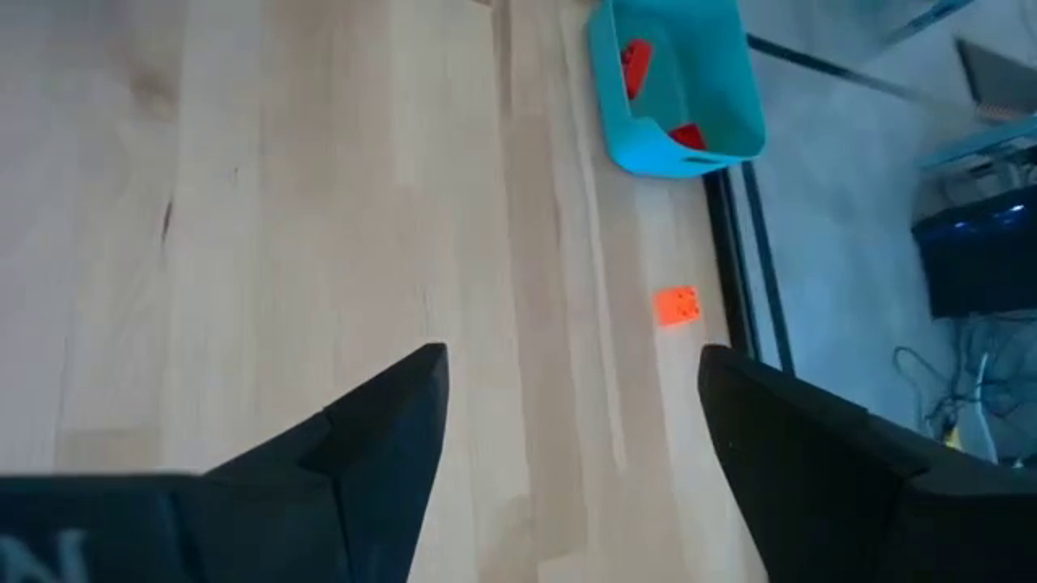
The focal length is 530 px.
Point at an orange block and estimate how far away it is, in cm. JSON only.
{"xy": [678, 310], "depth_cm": 48.4}
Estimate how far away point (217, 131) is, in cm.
34.7
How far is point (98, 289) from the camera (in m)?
0.298
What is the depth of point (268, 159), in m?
0.358
